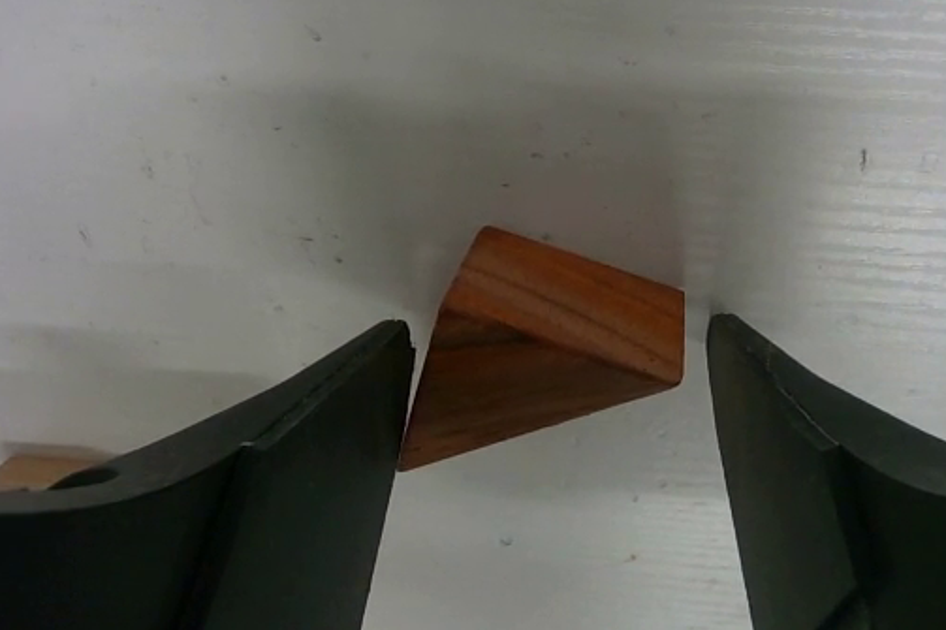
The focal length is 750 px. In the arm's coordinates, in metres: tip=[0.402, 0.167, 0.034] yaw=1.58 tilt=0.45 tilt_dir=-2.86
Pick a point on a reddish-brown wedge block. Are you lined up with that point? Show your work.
Reddish-brown wedge block: at (550, 335)
Spot straight below the gripper: (558, 332)
Offset right in the image: about 0.003 m
Offset up in the image: about 0.012 m
Image right, in the arm's axes = (cos(yaw), sin(yaw)) = (cos(1.58), sin(1.58)) = (-0.009, 1.000)
Image up, in the arm's axes = (-sin(yaw), cos(yaw)) = (-1.000, -0.009)
Move = offset right * image right + offset up * image up = 0.003 * (-0.009, 1.000) + 0.012 * (-1.000, -0.009) = (-0.012, 0.003) m
Goal = tip + move = (0.402, 0.167) + (-0.012, 0.003) = (0.390, 0.170) m
Distance to move = sqrt((-0.012)^2 + 0.003^2) = 0.012 m
Lined up (within 0.02 m)? 0.012 < 0.02, so yes
